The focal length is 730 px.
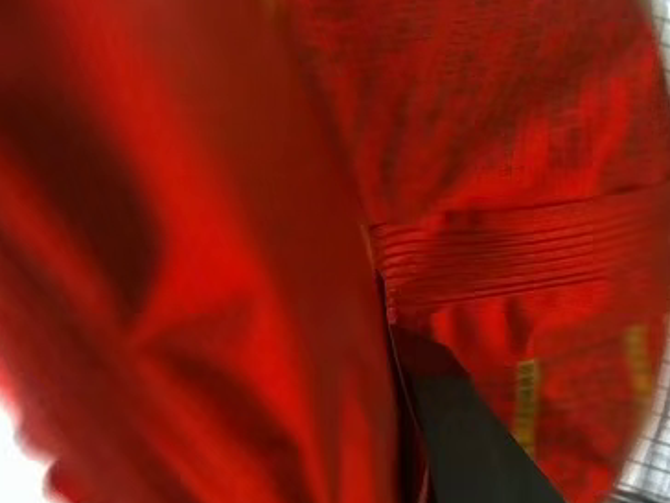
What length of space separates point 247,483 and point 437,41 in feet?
0.194

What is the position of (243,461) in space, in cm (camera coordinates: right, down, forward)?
(-0.9, 2.0, 6.8)

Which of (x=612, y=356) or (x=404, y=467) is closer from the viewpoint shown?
(x=404, y=467)

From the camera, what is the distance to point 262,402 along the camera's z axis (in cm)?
6.8

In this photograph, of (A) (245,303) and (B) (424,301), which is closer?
(A) (245,303)

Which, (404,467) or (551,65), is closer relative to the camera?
(404,467)

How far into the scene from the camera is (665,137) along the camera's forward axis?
0.386 feet

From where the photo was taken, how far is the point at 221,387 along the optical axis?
0.224 ft

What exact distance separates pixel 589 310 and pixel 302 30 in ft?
0.206

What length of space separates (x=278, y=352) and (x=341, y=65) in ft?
0.128

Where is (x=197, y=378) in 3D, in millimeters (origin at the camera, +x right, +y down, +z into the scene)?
(-13, 12, 68)

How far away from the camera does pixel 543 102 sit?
104 mm

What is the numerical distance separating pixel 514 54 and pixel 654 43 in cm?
3.0

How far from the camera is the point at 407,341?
97mm

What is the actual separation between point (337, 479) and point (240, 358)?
1.5 centimetres

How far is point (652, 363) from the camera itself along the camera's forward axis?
0.121 metres

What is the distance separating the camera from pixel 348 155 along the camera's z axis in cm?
9.2

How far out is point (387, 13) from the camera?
0.090 m

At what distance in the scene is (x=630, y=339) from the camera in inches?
4.70

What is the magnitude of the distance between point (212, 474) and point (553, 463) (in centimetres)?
6.8

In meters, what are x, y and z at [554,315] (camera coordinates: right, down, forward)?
(0.033, 0.010, 0.112)
